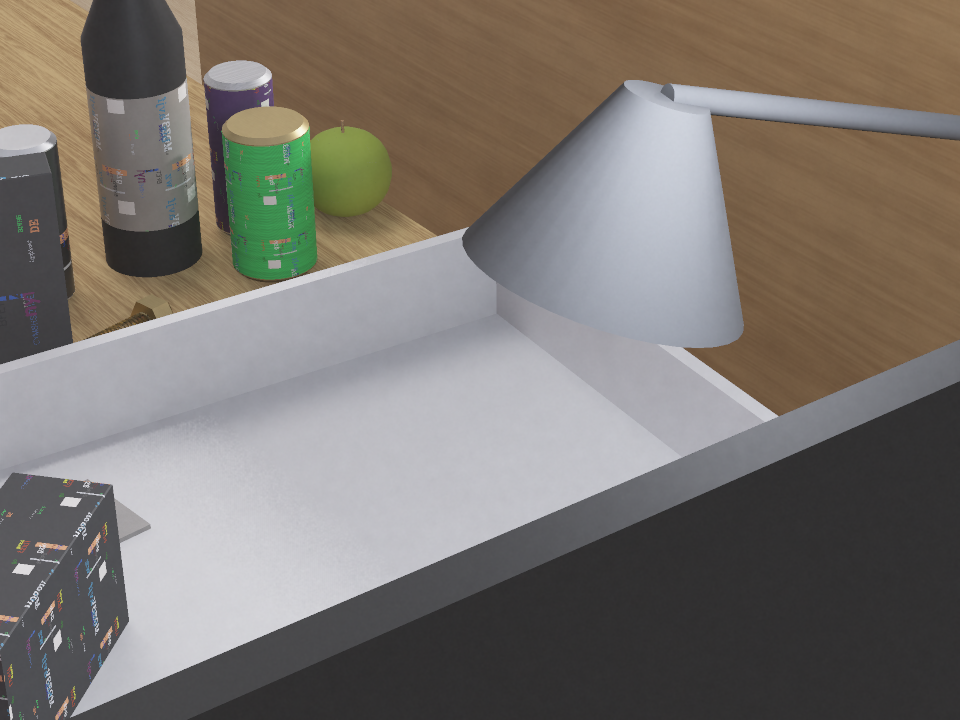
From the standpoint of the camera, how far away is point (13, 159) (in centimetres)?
149.2

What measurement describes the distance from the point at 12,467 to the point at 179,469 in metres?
0.11

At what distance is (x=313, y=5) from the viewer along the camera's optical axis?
256.0 centimetres

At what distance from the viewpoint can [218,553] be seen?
4.643ft

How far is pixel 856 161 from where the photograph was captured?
1.87 m

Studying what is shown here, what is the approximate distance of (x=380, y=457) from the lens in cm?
150.8

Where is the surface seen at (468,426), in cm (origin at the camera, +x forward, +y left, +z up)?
(154.0, 0.8, -4.6)

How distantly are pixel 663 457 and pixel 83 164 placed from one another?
667 millimetres

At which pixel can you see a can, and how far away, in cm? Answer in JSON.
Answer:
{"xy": [270, 193], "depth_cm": 168.8}

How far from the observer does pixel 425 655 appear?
0.66 meters

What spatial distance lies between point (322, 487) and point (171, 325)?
0.520ft

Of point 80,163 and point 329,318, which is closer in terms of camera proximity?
point 329,318

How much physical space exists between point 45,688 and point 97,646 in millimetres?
74

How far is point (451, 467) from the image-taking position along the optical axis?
4.907 feet

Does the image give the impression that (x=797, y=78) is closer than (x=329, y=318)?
No

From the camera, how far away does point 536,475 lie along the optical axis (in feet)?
4.87

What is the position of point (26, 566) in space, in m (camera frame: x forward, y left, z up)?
(1.235, 0.249, -0.114)

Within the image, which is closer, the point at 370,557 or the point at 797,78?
the point at 370,557
